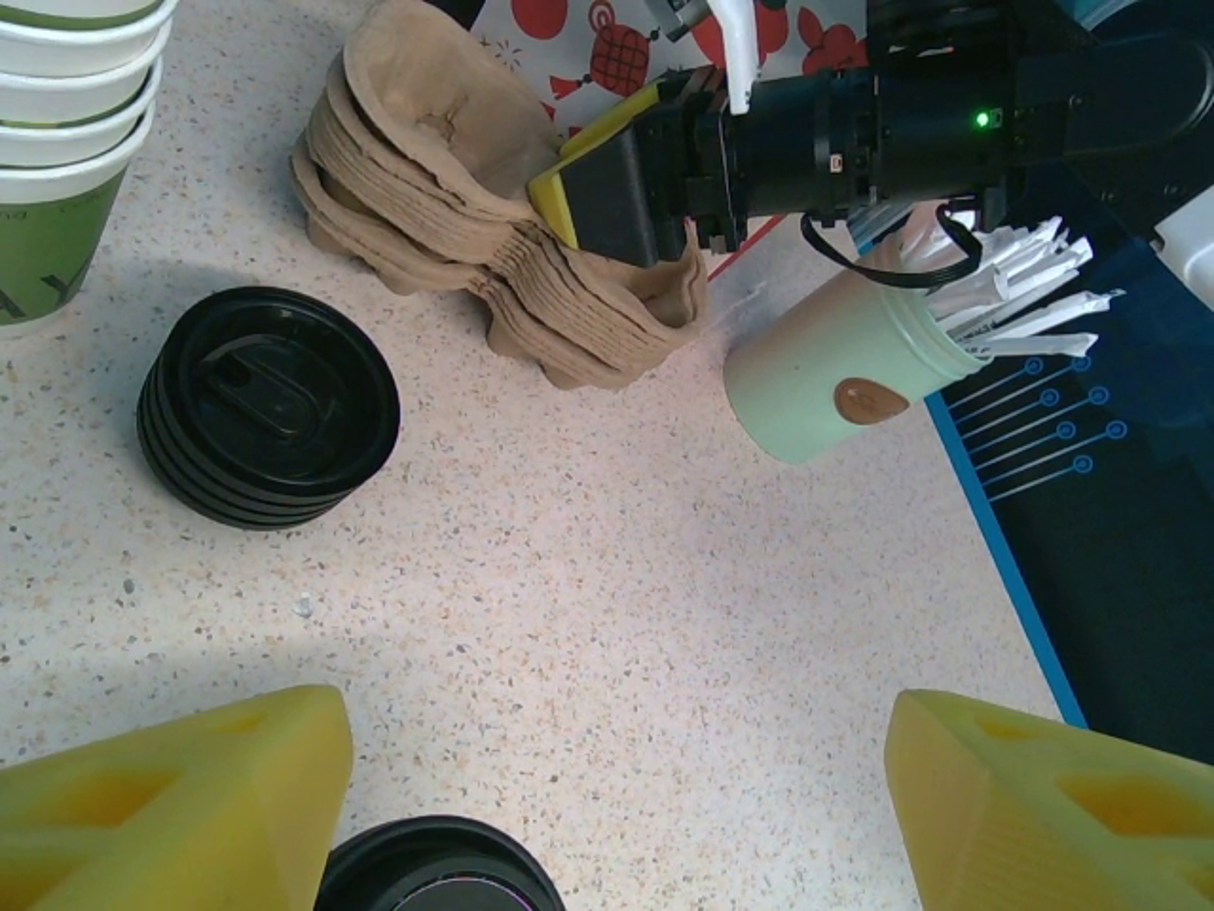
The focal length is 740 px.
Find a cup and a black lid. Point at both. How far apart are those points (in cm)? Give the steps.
Cup: at (858, 352), depth ≈ 47.7 cm
Black lid: at (431, 862), depth ≈ 18.0 cm
Gap across the image ≈ 26.5 cm
Depth gap = 47.7 − 18.0 = 29.7 cm
Total distance = √(gap across the image² + depth gap²) = √(26.5² + 29.7²) = 39.8 cm
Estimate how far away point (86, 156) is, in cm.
21.3
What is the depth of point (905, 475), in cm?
67.3
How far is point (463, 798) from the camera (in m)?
0.312
